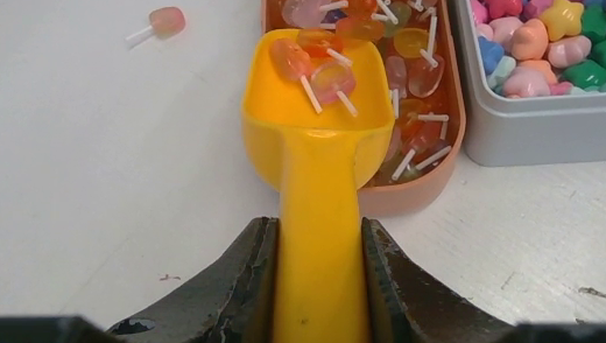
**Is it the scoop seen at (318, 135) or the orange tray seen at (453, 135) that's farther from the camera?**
My answer is the orange tray.

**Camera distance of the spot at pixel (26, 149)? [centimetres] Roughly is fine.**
It's about 33 cm away.

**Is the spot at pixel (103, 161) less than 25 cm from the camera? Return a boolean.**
False

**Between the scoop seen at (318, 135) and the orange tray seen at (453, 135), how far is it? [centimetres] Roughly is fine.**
I get 12 cm.

